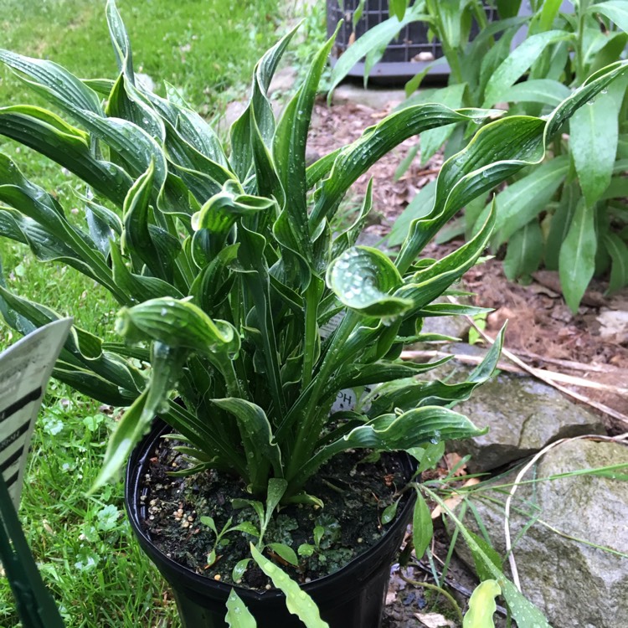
In camera coordinates, the pot rim at (227, 587) has a depth of 53.8 cm.
For the hosta leaf at (296, 147) versus the gray rock at (520, 420), closer to the camera is the hosta leaf.
The distance between the lens and the dead leaf on ground at (454, 498) is 77.1 cm.
The real-world distance between the pot rim at (227, 587) and the dead leaf on ground at (454, 498) is approximately 28.7 cm.
